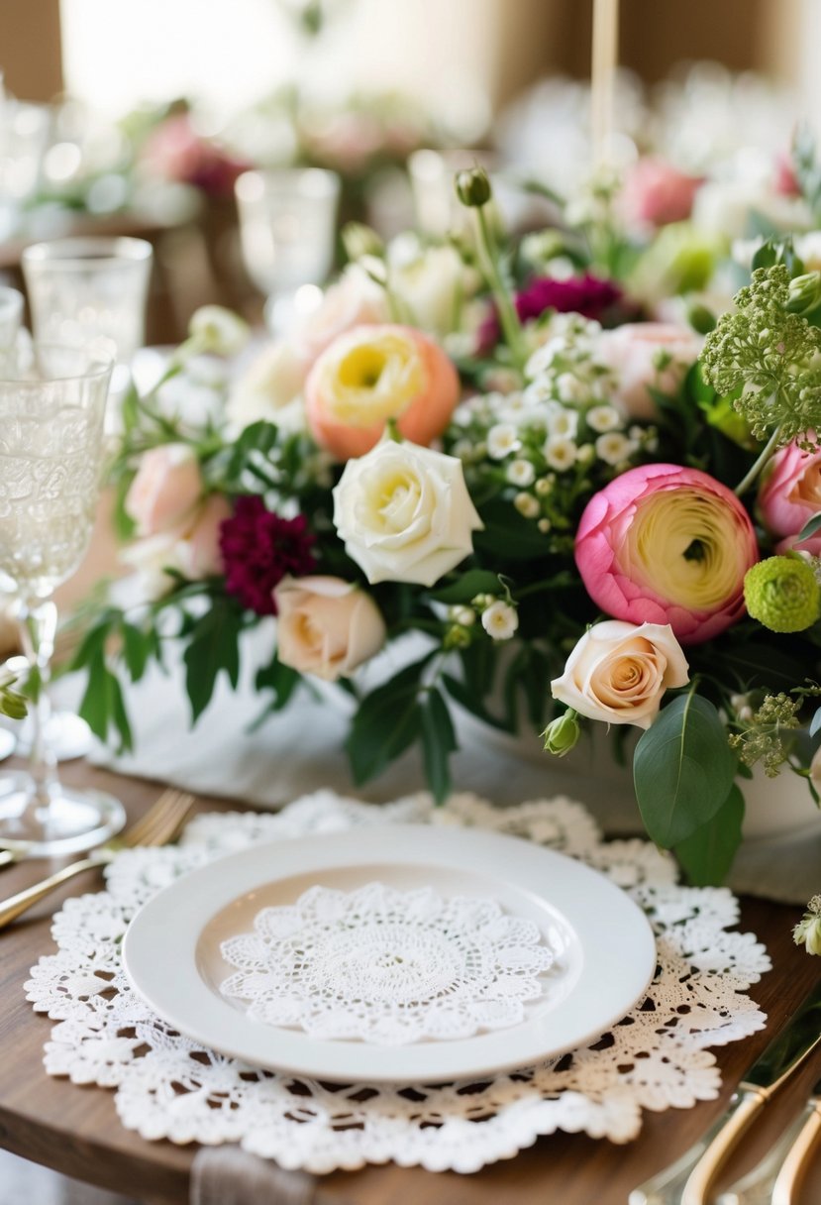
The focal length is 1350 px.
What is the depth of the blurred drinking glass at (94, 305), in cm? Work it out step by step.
Endpoints: (113, 237), (113, 393)
Actual size: about 14.0 cm
Size in the image = 393 - 237 = 156 px
Distance from the camera = focal length * actual size / size in the image = 1350 * 14.0 / 156 = 121.2 cm
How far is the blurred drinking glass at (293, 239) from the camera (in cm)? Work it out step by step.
Endpoints: (269, 169), (277, 330)
Actual size: about 21.3 cm
Size in the image = sqrt((277 - 269)^2 + (330 - 169)^2) = 161 px
Distance from the camera = focal length * actual size / size in the image = 1350 * 21.3 / 161 = 178.6 cm
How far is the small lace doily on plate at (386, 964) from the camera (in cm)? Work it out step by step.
Endpoints: (220, 945), (550, 972)
Actual size: about 16.1 cm
Size in the image = sqrt((550 - 220)^2 + (972 - 945)^2) = 331 px
Distance from the camera = focal length * actual size / size in the image = 1350 * 16.1 / 331 = 65.7 cm
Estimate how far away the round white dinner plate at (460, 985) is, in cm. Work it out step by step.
Endpoints: (122, 952), (654, 952)
Actual size: about 26.1 cm
Size in the image = 654 - 122 = 532 px
Distance from the camera = focal length * actual size / size in the image = 1350 * 26.1 / 532 = 66.2 cm
